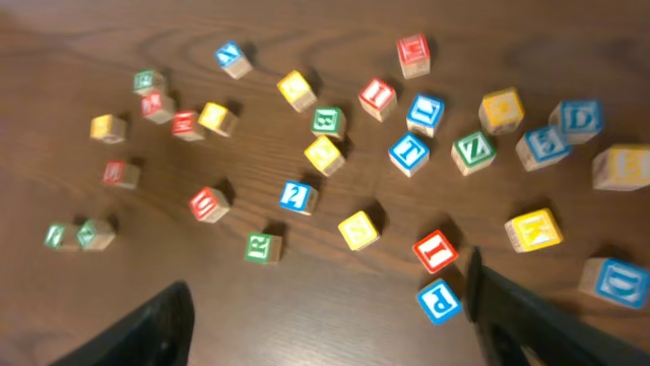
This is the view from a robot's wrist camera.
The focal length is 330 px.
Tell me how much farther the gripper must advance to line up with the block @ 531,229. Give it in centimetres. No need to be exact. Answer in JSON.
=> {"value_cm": 18}
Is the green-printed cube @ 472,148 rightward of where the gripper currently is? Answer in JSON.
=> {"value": true}
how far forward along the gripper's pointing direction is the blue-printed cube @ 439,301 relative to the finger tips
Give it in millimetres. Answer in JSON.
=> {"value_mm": 155}
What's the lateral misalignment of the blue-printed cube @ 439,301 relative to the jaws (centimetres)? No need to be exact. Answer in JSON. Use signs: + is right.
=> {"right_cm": 11}
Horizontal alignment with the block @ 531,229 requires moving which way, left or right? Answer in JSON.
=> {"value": "right"}
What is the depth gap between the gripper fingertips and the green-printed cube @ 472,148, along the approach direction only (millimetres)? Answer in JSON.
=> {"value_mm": 232}
